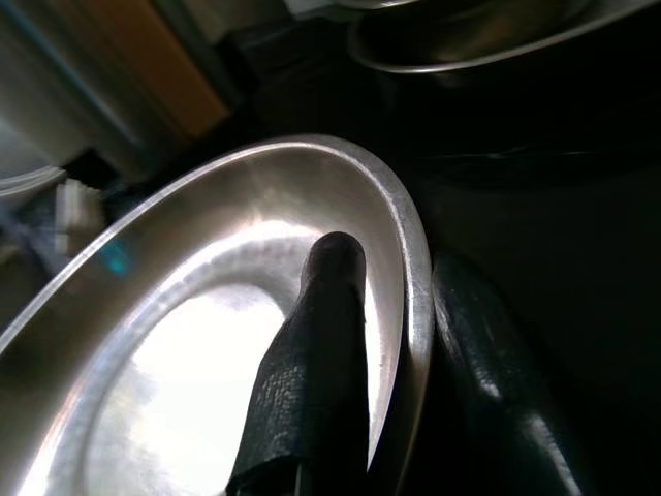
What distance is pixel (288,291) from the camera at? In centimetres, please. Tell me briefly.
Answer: 16 cm.
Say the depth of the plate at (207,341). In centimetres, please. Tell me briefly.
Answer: Somewhere near 17 cm.
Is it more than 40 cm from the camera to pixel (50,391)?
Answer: no
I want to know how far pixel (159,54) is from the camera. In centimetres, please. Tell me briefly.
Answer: Around 27 cm.
